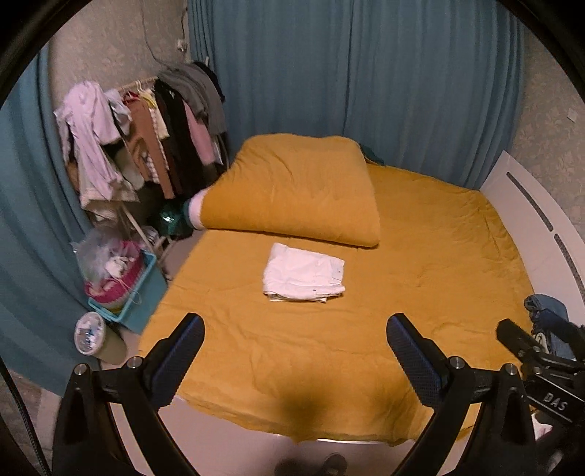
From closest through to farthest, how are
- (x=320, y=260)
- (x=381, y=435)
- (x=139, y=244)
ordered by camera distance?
(x=381, y=435) < (x=320, y=260) < (x=139, y=244)

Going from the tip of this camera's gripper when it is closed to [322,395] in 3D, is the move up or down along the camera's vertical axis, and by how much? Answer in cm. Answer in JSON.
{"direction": "down", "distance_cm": 33.4}

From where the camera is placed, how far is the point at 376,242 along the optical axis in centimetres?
82.9

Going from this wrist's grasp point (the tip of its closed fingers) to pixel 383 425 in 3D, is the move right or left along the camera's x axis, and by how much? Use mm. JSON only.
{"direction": "right", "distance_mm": 263}

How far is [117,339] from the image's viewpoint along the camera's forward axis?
942mm

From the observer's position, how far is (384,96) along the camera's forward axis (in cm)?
116.7

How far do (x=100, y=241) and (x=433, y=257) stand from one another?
1599 millimetres

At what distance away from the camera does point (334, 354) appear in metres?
0.576

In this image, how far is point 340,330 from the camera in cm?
62.7

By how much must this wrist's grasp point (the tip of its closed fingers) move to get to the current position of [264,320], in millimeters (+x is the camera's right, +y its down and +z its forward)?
(-63, 164, 518)

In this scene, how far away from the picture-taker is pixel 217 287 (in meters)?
0.721

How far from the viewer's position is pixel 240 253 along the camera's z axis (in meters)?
0.828

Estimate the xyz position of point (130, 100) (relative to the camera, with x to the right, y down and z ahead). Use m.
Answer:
(-0.793, -0.782, 0.766)

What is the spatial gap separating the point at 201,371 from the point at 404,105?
1.806 meters

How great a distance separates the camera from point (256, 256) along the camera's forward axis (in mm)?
819

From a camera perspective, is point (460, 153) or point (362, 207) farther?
point (460, 153)

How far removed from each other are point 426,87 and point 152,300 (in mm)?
2179

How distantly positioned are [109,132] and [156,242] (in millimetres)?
866

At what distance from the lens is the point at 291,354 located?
57.7cm

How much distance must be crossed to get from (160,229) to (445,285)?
1.663 metres

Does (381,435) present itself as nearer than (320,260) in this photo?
Yes

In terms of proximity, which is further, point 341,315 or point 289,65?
point 289,65

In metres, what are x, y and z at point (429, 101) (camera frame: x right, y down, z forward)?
(0.979, -1.030, 1.069)

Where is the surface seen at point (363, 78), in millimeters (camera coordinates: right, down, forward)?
(515, -1154, 1119)

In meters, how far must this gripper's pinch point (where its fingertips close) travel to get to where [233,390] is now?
0.524

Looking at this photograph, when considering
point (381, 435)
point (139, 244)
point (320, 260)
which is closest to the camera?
point (381, 435)

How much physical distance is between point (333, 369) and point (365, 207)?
594 millimetres
